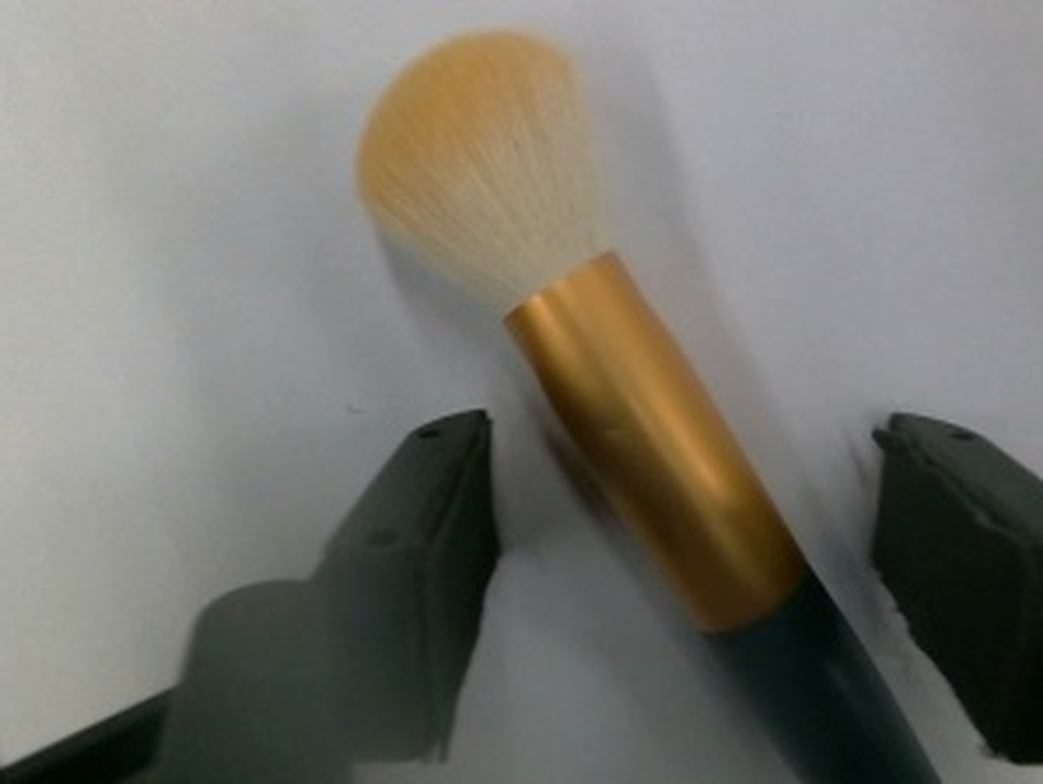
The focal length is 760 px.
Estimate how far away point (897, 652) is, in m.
0.11
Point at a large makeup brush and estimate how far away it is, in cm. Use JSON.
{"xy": [477, 173], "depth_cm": 8.0}
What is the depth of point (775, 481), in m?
0.11
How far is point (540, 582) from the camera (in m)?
0.11
